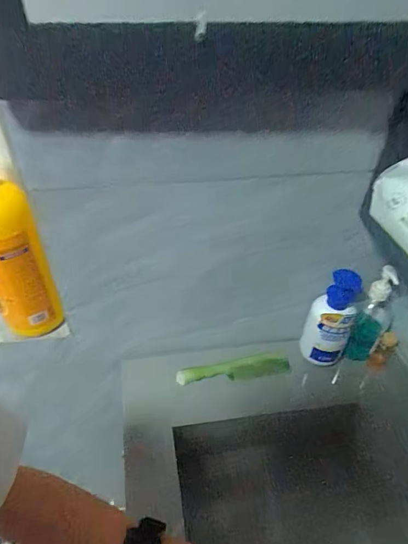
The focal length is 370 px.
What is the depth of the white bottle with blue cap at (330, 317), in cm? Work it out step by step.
Edge pixels: (347, 269), (315, 365)
Actual size ≈ 17.6 cm
Size in pixels = √((347 − 315)² + (365 − 269)²) = 101 px
Depth = focal length × actual size ÷ size in pixels = 370 × 17.6 ÷ 101 = 64.5 cm
